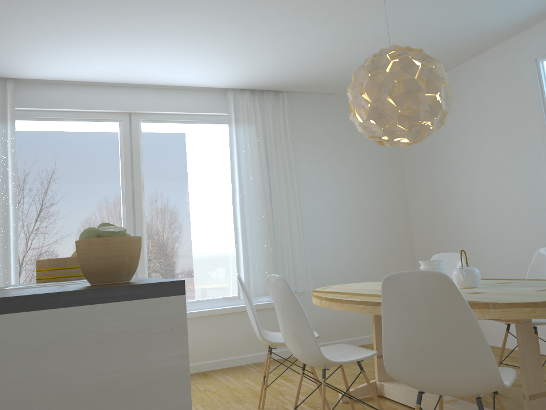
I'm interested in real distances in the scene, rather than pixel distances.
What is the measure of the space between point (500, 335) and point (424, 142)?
81.6 inches

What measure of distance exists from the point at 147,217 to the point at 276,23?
220 cm

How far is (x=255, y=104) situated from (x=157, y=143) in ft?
3.57

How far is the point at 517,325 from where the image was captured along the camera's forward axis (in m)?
2.47

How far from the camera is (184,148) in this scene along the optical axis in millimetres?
5072

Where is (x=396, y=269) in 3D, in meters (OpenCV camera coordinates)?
(1.37, 0.71, 5.73)

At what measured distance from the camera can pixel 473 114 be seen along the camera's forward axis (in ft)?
16.1

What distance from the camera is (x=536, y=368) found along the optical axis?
96.8 inches

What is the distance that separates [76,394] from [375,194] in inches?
189

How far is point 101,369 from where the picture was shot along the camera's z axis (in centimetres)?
130

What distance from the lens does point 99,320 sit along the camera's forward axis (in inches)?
51.6

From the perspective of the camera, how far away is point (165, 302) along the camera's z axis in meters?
1.38

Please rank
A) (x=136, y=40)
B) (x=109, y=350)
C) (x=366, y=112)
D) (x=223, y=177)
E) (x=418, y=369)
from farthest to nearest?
(x=223, y=177) → (x=136, y=40) → (x=366, y=112) → (x=418, y=369) → (x=109, y=350)

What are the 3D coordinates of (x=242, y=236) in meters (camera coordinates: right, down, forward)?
(-0.30, 0.30, 5.01)

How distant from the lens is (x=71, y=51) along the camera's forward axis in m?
3.93

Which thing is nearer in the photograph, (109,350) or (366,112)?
(109,350)

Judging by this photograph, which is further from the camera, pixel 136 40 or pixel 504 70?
pixel 504 70

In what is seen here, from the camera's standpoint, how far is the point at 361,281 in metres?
5.54

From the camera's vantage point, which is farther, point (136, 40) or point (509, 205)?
point (509, 205)

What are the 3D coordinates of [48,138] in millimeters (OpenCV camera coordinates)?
(-2041, -605, 4606)

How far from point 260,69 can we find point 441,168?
2.19 meters

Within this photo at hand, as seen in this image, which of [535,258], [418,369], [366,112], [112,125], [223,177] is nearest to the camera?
[418,369]

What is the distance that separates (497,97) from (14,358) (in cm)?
452
